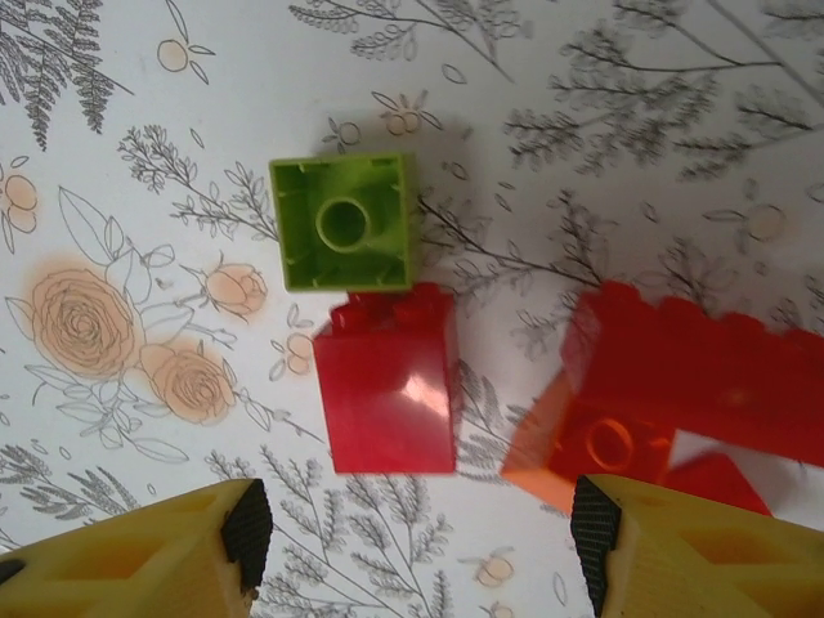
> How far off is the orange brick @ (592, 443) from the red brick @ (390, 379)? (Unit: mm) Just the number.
54
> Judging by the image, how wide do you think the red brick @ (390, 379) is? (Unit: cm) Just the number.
3.2
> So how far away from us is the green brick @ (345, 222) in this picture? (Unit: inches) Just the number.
4.9
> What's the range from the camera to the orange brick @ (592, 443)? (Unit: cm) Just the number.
12.7
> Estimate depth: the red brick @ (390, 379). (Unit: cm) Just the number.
11.8
